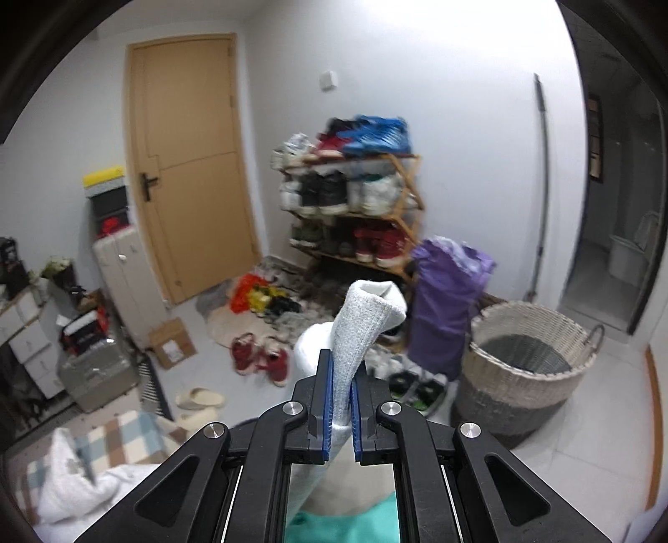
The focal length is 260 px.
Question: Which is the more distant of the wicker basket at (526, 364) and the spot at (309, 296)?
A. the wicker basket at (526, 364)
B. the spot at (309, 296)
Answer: B

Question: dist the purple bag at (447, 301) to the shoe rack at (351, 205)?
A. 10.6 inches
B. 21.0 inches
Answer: B

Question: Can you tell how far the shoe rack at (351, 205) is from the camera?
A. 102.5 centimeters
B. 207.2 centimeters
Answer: A

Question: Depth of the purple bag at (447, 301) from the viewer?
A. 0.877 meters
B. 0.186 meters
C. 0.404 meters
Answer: A

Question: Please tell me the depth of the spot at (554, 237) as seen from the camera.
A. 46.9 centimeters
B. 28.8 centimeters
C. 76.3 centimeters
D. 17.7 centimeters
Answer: C

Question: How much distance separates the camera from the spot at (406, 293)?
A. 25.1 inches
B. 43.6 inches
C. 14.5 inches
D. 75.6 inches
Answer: B

